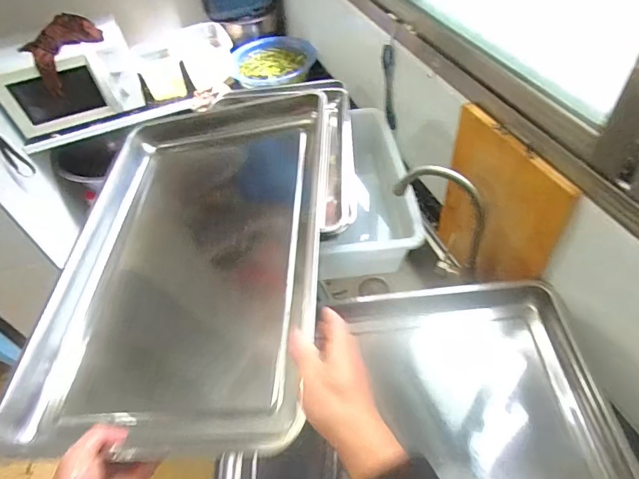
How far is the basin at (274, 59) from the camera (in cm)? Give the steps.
Endpoints: (232, 65), (317, 57)
Real size ≈ 28.9 cm
Size in the image = √((317 − 232)² + (65 − 57)²) = 85 px
Focal length ≈ 430 px
Distance from the camera = focal length × real size ÷ size in the image = 430 × 28.9 ÷ 85 = 146.2 cm
